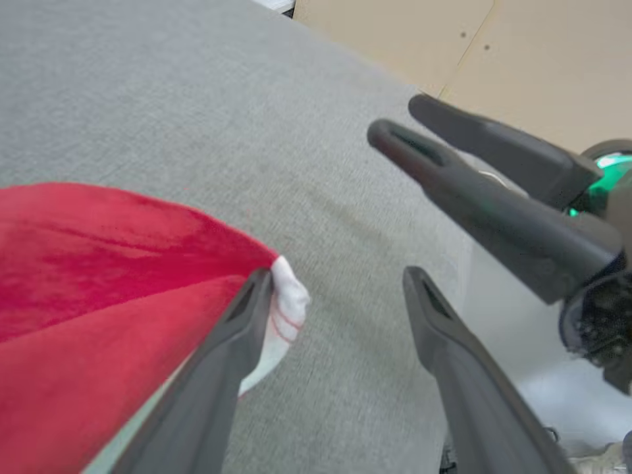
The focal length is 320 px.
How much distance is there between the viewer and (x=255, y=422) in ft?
0.488

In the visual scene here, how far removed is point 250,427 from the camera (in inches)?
5.82

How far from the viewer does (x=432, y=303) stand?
87mm

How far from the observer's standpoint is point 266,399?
0.497 ft
